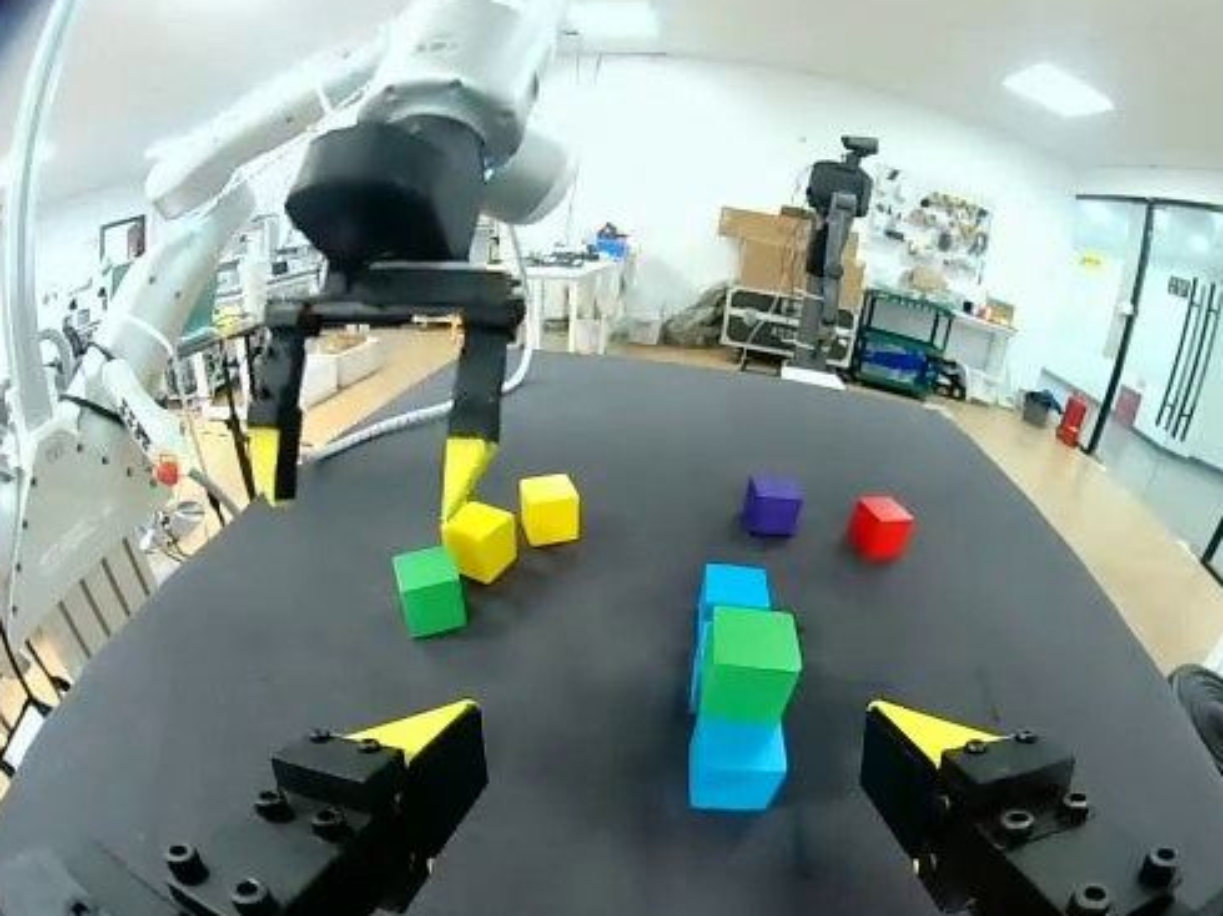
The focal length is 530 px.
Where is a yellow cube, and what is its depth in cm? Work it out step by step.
Position in the image: (552, 505)
Endpoints: (546, 478), (554, 542)
Size in pixels = √((554 − 546)² + (542 − 478)²) = 64 px
True size ≈ 3.9 cm
Depth = focal length × true size ÷ size in pixels = 530 × 3.9 ÷ 64 = 32.3 cm
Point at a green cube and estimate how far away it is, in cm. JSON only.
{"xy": [752, 667], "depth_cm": 16.7}
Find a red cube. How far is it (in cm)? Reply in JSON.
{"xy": [879, 530], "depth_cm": 33.2}
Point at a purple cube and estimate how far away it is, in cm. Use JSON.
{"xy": [772, 500], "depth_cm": 33.7}
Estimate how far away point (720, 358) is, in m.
3.751
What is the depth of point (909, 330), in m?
3.964
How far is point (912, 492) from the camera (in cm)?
44.0
